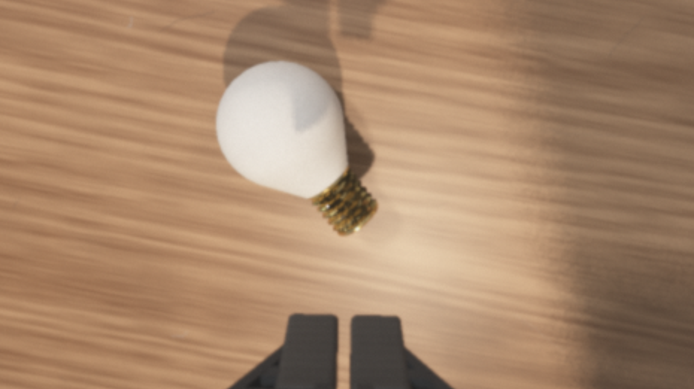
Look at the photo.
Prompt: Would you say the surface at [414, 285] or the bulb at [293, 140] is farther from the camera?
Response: The surface at [414, 285] is further away.

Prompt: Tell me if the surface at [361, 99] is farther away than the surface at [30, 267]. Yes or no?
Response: No.

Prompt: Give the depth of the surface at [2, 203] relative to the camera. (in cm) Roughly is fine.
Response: Roughly 21 cm.

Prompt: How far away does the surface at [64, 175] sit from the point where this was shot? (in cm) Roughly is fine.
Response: 21 cm from the camera.

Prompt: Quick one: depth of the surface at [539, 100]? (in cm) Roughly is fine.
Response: It's about 19 cm away.

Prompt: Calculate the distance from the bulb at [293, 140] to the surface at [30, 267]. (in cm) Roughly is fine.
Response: ~13 cm

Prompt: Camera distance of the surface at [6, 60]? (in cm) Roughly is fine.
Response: Its depth is about 19 cm.

